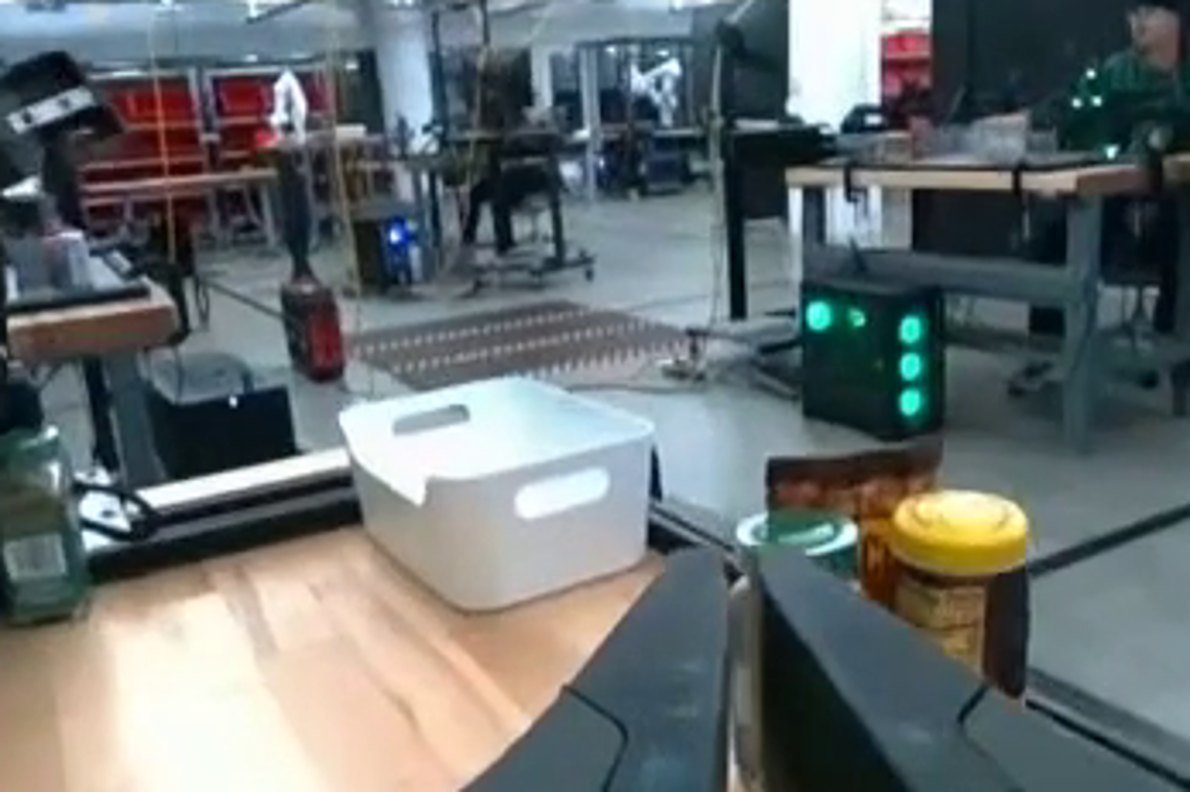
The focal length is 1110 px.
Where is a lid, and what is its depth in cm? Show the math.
Position in the image: (961, 526)
Edges: (893, 533), (1027, 533)
Size in pixels = 1027 - 893 = 134 px
Physical size ≈ 4.6 cm
Depth = focal length × physical size / size in pixels = 1110 × 4.6 / 134 = 38.1 cm
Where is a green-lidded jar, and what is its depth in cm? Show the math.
Position in the image: (32, 512)
Edges: (17, 435), (49, 617)
Size in pixels = √((49 - 17)² + (617 - 435)²) = 185 px
Physical size ≈ 10.2 cm
Depth = focal length × physical size / size in pixels = 1110 × 10.2 / 185 = 61.2 cm
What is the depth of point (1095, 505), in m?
3.079
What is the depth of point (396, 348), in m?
4.877
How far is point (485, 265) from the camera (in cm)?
580.6
